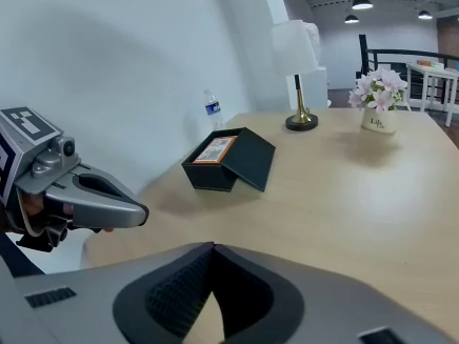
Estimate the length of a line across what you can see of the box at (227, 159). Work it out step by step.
True span ≈ 24.6 cm
Opposite edges: (184, 159), (272, 159)
Apparent span = 272 - 184 = 88 px
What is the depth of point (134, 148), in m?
0.529
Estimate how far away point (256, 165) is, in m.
0.403
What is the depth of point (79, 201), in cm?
11.0
